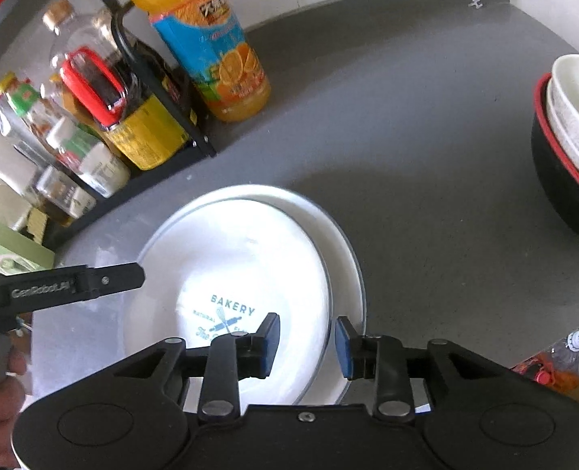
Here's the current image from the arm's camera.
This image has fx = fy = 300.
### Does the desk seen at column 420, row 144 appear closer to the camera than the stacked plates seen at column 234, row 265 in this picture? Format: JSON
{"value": false}

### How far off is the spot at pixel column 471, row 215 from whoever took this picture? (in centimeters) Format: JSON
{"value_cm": 22.5}

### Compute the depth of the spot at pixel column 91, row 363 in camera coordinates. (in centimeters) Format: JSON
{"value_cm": 30.0}

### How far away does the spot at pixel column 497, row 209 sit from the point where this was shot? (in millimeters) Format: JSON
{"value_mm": 218}

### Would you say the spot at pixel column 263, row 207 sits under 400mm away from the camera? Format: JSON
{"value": true}

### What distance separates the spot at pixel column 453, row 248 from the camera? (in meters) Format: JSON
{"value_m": 0.220}

